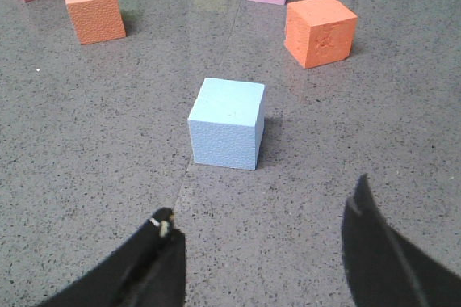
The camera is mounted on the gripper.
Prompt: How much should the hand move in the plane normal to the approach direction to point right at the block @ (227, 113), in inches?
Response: left by 1.1, down by 1.7

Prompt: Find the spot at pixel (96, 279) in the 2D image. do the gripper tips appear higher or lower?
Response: Higher.

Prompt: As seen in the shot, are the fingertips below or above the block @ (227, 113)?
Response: Below.

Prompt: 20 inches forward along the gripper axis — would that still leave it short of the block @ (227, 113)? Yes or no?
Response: No.

